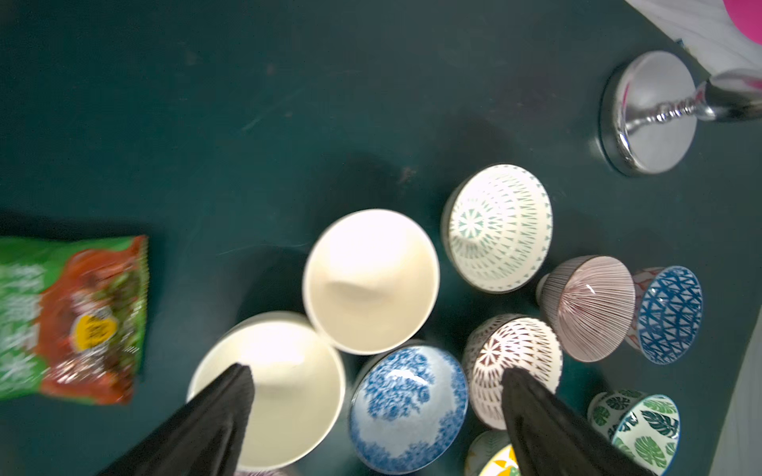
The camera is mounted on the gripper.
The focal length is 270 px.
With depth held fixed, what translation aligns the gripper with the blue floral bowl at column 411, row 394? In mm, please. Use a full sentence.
Lining up the fingers on the blue floral bowl at column 411, row 394 means moving them 36 mm to the right and 181 mm down.
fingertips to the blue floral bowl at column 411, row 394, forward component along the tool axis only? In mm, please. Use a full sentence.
Depth-wise, along the approach, the blue floral bowl at column 411, row 394 lies in front of the fingers by 116 mm.
